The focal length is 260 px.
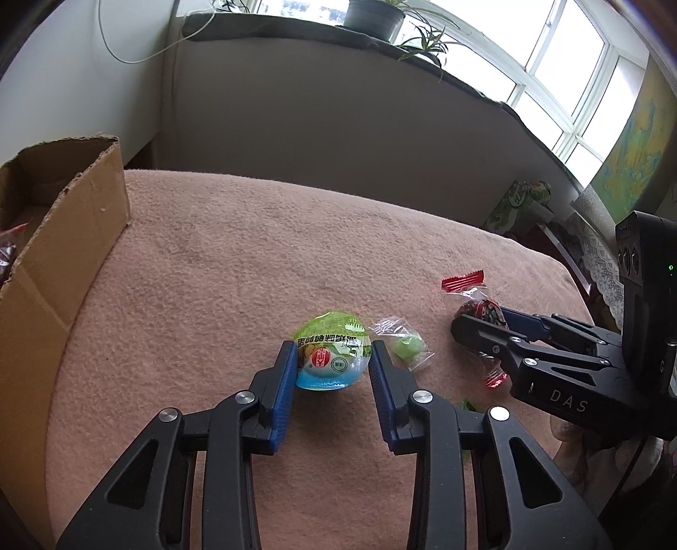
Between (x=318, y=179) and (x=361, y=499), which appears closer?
(x=361, y=499)

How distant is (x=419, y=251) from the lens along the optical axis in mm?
215

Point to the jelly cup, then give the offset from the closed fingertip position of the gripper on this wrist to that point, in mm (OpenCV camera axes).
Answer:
[330, 360], offset (-1, -1, -22)

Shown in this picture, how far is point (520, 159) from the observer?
2.100ft

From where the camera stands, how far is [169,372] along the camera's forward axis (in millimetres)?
100

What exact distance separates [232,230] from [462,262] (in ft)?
0.669

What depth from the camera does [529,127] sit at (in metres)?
1.197

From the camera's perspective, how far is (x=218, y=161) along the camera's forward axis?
0.584 metres

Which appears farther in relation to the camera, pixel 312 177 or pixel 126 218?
pixel 312 177

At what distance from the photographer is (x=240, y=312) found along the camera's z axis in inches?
5.23

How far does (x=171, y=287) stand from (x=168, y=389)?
58mm

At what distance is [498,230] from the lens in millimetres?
808

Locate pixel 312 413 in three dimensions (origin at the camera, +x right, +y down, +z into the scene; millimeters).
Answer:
(-10, 62, 112)

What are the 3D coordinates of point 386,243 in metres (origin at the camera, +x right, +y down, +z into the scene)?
(0.043, -0.030, 0.207)

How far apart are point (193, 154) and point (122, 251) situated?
0.575m

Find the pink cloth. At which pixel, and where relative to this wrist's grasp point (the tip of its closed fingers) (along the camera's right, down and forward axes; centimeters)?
[254,254], offset (-5.0, -5.2, 2.9)

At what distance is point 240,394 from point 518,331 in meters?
0.187

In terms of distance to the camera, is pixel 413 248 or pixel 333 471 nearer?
pixel 333 471

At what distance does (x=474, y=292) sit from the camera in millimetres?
164
